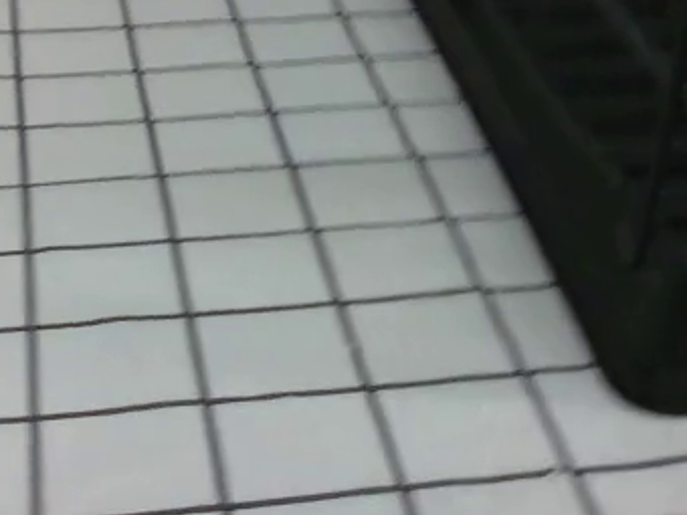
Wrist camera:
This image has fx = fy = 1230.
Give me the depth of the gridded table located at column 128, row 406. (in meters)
0.361 meters
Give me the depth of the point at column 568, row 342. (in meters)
0.412 meters
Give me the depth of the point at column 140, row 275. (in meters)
0.413 meters
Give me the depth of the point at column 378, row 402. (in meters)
0.378 meters
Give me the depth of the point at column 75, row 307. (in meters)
0.395 meters
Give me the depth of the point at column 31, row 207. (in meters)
0.437 meters
